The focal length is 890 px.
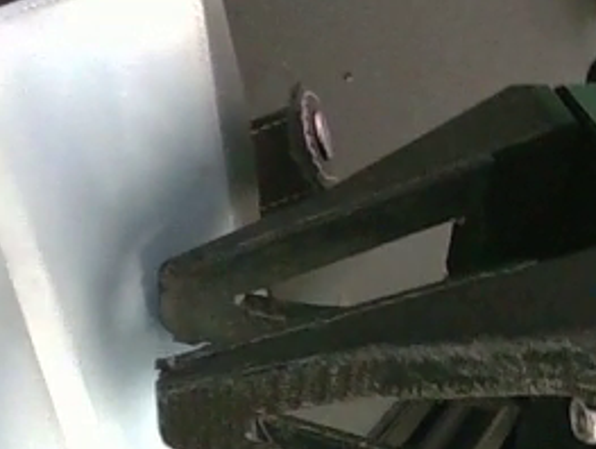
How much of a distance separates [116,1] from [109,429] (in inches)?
2.94

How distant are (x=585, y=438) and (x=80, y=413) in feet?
0.254

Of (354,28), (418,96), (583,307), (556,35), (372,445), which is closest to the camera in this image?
(583,307)

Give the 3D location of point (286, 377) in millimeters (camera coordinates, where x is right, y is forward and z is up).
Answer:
(-2, 134, -23)

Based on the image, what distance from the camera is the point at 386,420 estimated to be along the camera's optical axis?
0.265 meters

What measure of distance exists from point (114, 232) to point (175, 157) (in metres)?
0.023

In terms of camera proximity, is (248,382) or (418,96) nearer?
(248,382)

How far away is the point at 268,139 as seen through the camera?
0.202m

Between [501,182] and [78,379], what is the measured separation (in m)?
0.081

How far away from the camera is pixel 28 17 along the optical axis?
134mm

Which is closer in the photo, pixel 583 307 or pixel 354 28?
pixel 583 307

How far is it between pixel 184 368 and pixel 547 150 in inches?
2.87

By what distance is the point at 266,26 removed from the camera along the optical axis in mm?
207

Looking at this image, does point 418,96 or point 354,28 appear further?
point 418,96

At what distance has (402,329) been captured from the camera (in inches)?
5.15

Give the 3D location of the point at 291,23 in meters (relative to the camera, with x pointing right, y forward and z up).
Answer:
(-0.002, 0.216, 0.048)

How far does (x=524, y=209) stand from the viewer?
0.546 ft

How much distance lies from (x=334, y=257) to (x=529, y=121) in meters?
0.041

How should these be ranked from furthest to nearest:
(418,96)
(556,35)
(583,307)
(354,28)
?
(556,35) > (418,96) > (354,28) > (583,307)

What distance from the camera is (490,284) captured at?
132 mm

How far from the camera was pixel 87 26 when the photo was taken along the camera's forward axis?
0.145 metres

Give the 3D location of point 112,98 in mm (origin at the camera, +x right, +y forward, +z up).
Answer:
(-32, 152, 22)

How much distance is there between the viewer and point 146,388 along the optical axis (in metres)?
0.163
